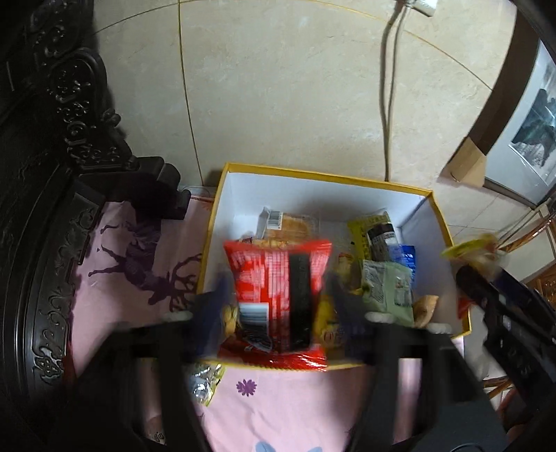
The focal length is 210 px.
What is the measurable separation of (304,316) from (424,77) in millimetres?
319

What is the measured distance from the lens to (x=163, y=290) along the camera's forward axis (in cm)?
27.2

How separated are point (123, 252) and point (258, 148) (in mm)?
284

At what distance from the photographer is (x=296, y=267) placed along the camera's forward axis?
0.341ft

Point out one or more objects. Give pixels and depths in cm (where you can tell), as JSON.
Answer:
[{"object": "pink printed tablecloth", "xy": [131, 264], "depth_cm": 28.3}, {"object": "dark carved wooden cabinet", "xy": [52, 208]}, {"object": "red snack packet", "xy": [278, 295], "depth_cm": 10.0}]

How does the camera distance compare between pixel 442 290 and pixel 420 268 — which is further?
pixel 420 268

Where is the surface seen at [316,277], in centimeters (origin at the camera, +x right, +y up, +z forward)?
(1.9, -2.8, 10.4)

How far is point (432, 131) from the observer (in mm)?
260

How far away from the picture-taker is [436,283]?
24.6cm

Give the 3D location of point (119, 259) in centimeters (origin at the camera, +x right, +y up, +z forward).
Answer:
(-26.4, -6.3, 28.3)

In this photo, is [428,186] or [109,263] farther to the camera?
[428,186]

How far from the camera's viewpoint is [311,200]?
1.011ft

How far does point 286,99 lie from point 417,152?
241mm

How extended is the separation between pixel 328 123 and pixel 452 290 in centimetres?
29.6

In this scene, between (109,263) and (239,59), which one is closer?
(239,59)

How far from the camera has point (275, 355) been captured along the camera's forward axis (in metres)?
0.094

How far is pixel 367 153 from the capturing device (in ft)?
1.039

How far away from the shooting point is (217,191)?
238mm
